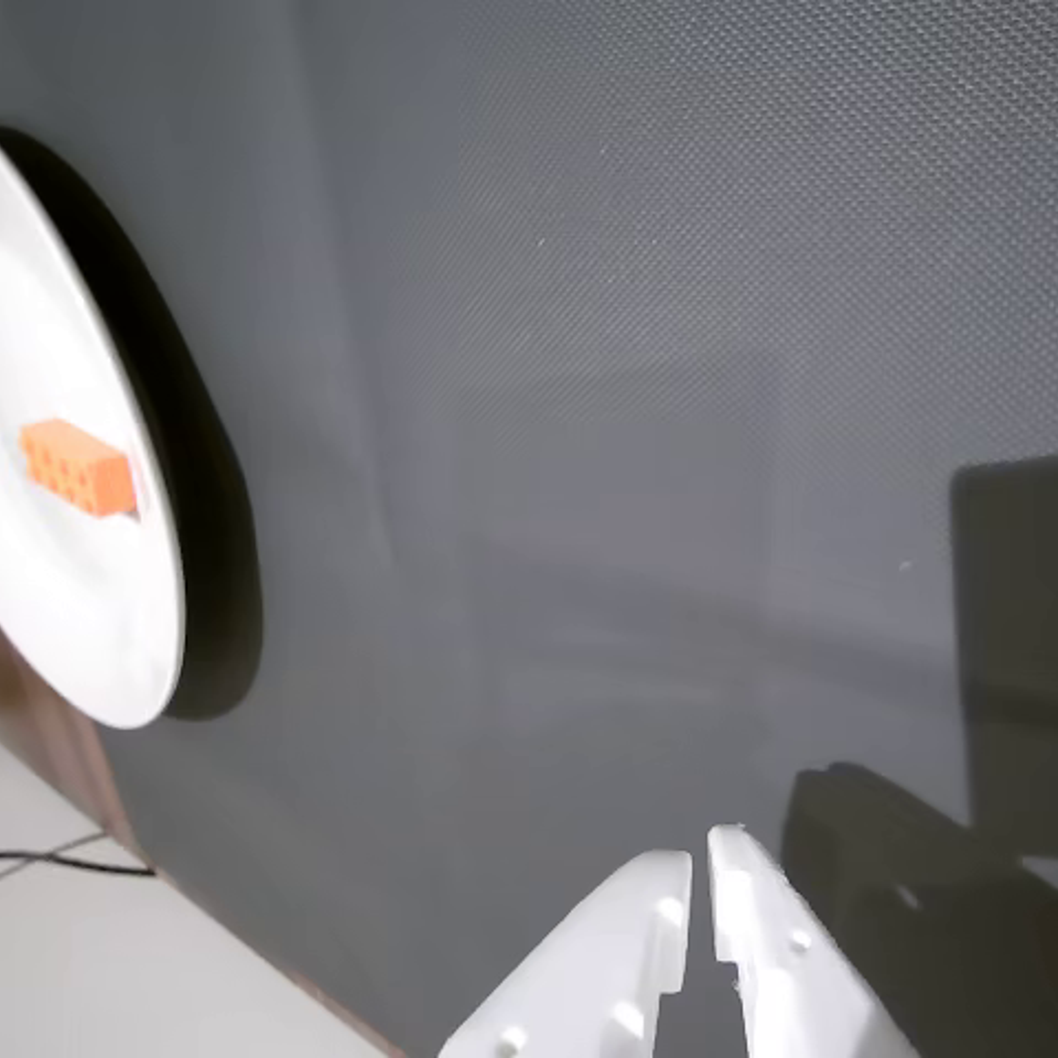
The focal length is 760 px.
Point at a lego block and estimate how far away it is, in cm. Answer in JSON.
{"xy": [76, 463], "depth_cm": 21.3}
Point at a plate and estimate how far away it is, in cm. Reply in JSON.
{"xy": [84, 594], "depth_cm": 27.6}
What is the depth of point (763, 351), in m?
0.103
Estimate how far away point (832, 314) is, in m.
0.096
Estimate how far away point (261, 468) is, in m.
0.189
